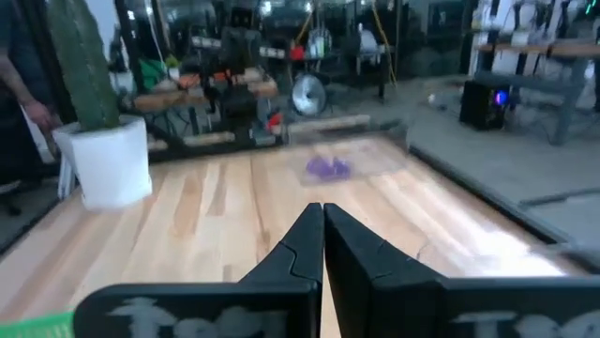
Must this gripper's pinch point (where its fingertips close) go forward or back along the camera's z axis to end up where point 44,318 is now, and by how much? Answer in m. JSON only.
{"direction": "forward", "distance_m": 0.158}

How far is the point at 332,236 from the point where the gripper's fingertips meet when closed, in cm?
2.4

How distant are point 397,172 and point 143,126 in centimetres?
49.9

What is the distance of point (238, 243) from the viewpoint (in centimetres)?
43.6

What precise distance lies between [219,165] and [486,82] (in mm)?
3464

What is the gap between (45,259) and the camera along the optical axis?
430 millimetres

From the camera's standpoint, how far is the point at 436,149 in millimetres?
2949

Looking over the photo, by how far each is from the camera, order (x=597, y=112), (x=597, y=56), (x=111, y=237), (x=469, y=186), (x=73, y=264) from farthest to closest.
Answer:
(x=597, y=112) → (x=597, y=56) → (x=469, y=186) → (x=111, y=237) → (x=73, y=264)

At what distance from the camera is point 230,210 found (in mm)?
520

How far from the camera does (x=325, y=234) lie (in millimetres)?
86

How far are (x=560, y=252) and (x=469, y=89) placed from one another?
357.4 cm

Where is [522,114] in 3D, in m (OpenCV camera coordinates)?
(2.575, -0.614, 3.461)

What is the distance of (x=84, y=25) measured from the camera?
466 millimetres

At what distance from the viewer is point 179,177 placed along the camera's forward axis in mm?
658

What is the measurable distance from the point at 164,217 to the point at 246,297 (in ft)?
1.749

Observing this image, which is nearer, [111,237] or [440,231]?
[440,231]

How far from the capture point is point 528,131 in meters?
3.212

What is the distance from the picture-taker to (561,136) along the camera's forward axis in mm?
2862

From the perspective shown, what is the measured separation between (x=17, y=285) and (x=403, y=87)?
5.634 m

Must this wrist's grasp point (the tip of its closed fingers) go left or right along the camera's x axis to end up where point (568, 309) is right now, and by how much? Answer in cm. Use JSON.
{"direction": "right", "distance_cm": 2.2}

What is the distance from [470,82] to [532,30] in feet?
2.257

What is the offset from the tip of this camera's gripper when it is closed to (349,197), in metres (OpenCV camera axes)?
(0.078, 0.033, 0.423)

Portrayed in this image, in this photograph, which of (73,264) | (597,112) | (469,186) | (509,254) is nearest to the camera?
(509,254)

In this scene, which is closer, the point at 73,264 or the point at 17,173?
the point at 73,264

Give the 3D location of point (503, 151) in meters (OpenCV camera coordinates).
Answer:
(1.893, -0.148, 2.780)

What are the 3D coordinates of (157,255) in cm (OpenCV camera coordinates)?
(-19.5, 12.2, 42.2)

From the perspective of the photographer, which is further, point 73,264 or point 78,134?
point 78,134
